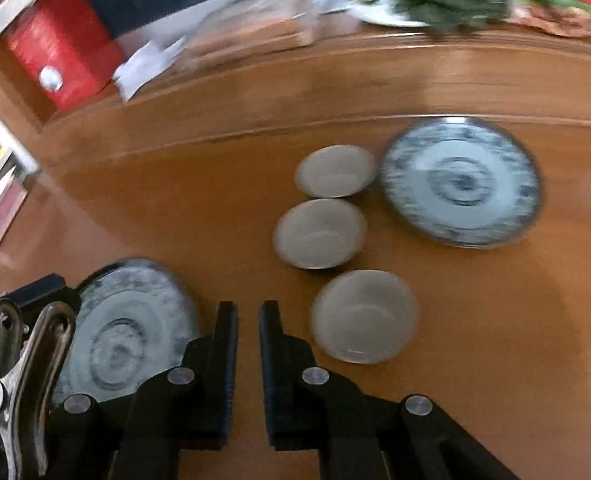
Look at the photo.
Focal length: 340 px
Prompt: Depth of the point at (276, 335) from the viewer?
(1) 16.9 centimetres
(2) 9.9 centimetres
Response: (2)

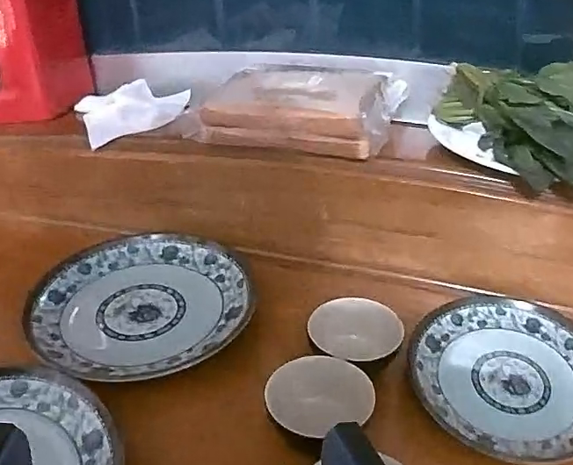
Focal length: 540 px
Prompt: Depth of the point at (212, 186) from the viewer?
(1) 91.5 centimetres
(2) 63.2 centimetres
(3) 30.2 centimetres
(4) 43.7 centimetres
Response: (4)

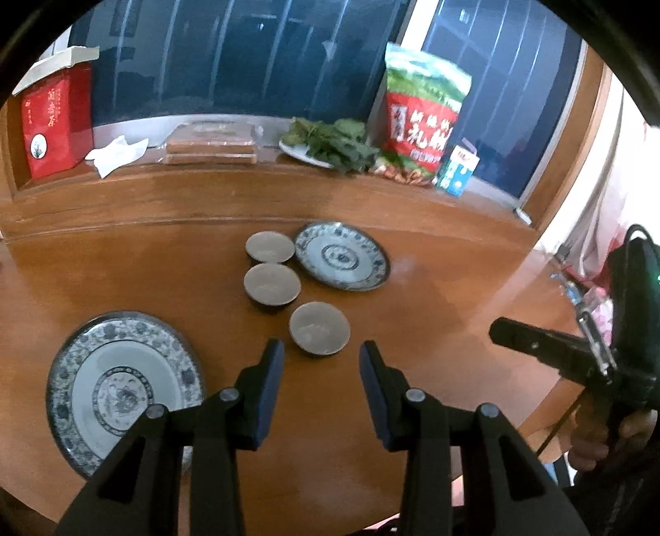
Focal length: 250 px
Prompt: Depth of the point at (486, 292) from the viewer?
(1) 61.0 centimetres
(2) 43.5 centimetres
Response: (2)

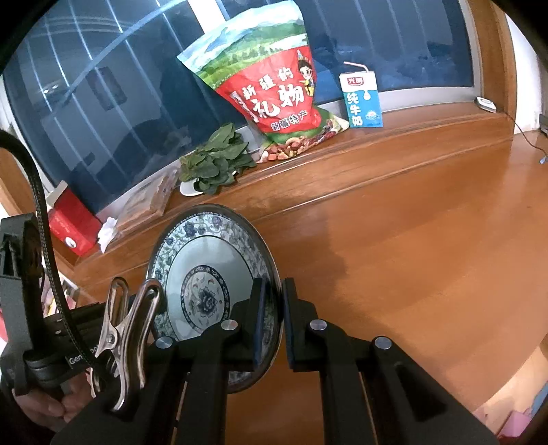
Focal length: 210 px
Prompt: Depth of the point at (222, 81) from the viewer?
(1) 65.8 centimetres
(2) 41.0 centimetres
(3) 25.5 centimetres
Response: (3)

